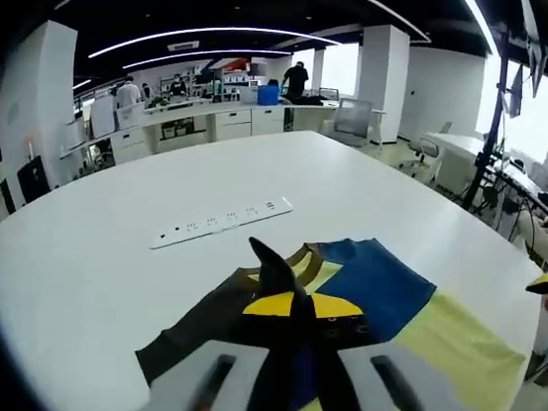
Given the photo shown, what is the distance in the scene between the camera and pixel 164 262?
304mm

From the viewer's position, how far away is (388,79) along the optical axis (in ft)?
10.255

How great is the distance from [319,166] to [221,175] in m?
0.295

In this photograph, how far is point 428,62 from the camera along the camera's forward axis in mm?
2926

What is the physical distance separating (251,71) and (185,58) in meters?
2.558

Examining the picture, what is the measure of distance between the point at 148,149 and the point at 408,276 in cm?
233.6

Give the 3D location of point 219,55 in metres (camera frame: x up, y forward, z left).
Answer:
(4.785, 5.345, 1.927)

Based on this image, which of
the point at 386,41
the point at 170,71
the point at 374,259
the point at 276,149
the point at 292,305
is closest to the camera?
the point at 292,305

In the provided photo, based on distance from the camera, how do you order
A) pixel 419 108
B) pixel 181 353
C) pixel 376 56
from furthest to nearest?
pixel 419 108 → pixel 376 56 → pixel 181 353

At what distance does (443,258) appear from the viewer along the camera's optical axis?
28.2 cm

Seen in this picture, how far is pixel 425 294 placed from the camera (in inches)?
8.73

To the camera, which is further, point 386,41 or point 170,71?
point 170,71

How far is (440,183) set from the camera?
2.193 metres

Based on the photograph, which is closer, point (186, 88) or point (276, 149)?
point (276, 149)

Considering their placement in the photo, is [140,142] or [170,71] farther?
[170,71]

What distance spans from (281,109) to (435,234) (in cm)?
228.9

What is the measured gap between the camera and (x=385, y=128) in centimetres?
370.7

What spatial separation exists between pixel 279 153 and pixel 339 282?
22.17 inches

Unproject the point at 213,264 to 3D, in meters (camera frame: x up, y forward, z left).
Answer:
(-0.091, 0.306, 0.095)

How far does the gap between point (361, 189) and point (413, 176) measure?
8.279 ft

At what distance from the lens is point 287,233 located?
36.9cm

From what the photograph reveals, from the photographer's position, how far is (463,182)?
1.823 meters

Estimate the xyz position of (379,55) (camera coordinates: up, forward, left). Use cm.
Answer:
(307.2, 303.6, -201.2)
